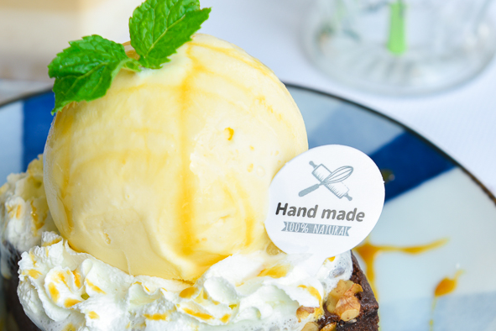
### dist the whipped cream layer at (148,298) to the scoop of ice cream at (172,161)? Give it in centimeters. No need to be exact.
3 centimeters

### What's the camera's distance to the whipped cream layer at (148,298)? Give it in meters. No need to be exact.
0.28 meters

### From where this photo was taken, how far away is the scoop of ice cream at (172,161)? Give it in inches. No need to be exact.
11 inches

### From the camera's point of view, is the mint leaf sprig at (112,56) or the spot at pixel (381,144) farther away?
the spot at pixel (381,144)

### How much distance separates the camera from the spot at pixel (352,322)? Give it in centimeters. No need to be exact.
29 centimeters

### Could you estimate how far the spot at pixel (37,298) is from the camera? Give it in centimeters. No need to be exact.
28 centimeters

